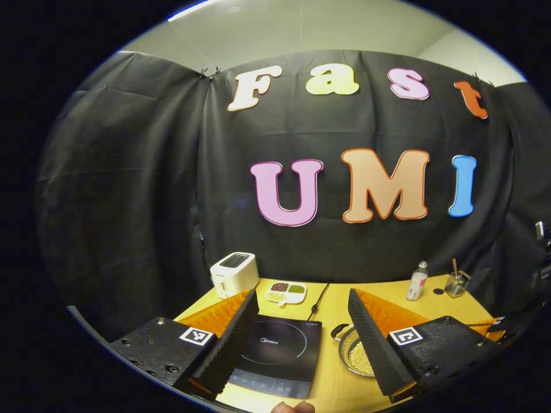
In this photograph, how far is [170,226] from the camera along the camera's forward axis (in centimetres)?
77.1

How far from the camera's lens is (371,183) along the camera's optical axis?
61.5 cm

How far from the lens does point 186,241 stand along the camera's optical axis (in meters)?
0.848

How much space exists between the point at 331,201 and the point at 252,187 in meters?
0.342

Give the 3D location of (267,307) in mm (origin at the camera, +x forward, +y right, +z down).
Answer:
(602, -44, 432)

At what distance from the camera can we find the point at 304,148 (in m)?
0.691

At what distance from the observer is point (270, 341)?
0.373 m

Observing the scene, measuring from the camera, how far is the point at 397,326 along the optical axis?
0.219ft

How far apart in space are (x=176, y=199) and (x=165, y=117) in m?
0.470

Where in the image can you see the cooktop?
(275, 355)

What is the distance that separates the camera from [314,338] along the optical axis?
36.9 centimetres

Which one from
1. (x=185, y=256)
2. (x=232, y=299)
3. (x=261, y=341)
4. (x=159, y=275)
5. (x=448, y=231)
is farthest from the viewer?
(x=185, y=256)

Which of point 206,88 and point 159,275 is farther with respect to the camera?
point 206,88

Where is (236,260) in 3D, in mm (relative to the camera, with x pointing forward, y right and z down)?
(728, -170, 254)

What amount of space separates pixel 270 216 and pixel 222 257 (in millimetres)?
382

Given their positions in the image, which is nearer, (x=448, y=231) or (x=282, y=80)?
(x=448, y=231)

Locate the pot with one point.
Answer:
(356, 357)

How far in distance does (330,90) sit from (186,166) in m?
0.793

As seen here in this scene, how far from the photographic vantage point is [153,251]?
66.9 centimetres
